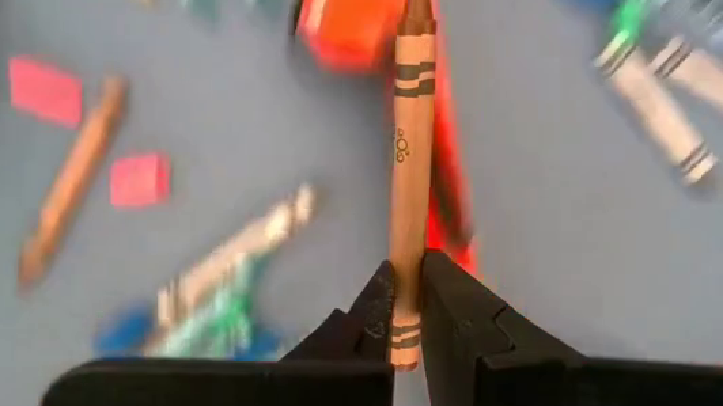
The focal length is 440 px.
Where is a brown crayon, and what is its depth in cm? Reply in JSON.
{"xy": [68, 188], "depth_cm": 18.2}
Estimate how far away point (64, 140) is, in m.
0.185
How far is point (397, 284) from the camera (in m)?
0.094
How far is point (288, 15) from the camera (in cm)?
19.6
